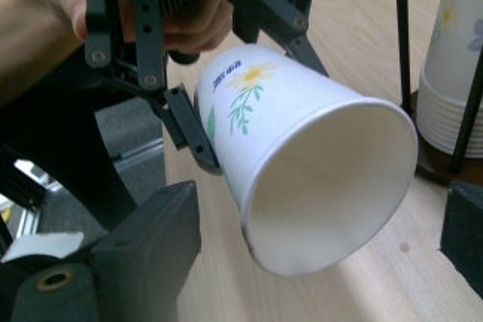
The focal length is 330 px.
> Figure out the length of the white paper cup @ (273, 115). Report lengths in mm. Digits only.
81
> the white paper cup @ (273, 115), width
Report lengths in mm. Digits only.
55
> How far away from the viewer does the white paper cup @ (273, 115) sit (mm)? Digits only.
90
